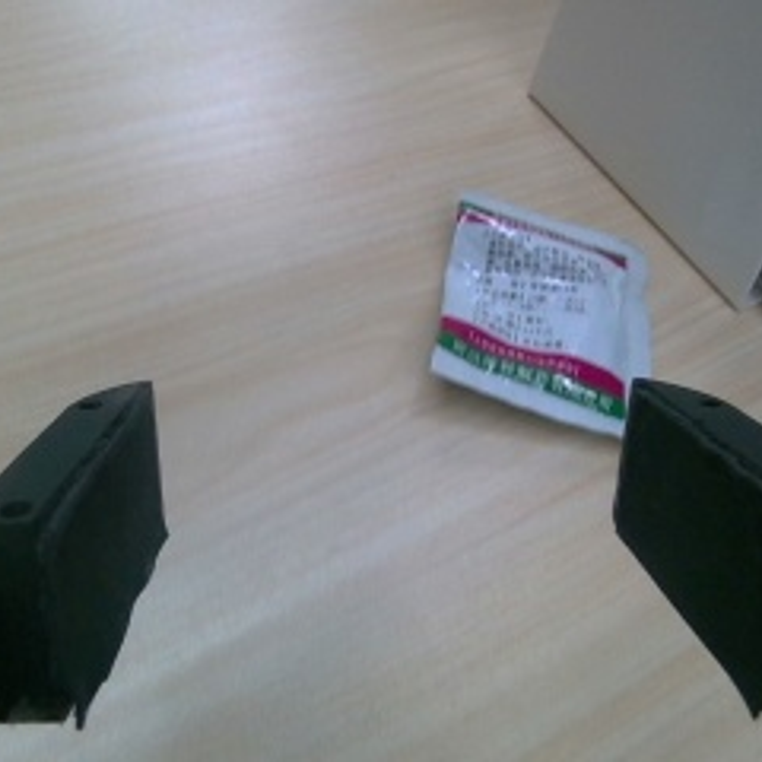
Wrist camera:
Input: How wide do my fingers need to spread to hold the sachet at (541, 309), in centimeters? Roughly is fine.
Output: The sachet at (541, 309): about 7 centimeters.
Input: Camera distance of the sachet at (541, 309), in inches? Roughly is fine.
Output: I'd say 8 inches.
